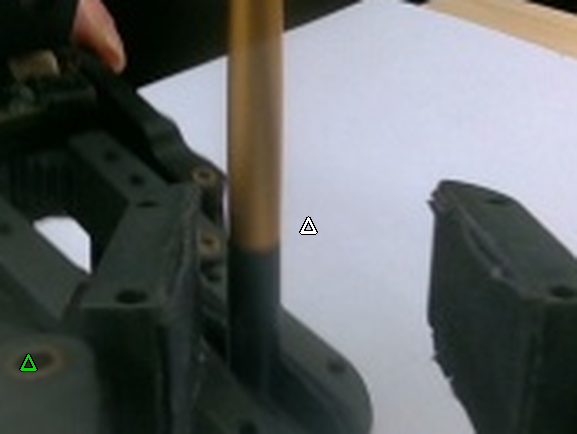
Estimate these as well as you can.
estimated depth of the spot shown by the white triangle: 37.1 cm
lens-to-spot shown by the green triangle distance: 6.8 cm
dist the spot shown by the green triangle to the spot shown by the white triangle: 30.5 cm
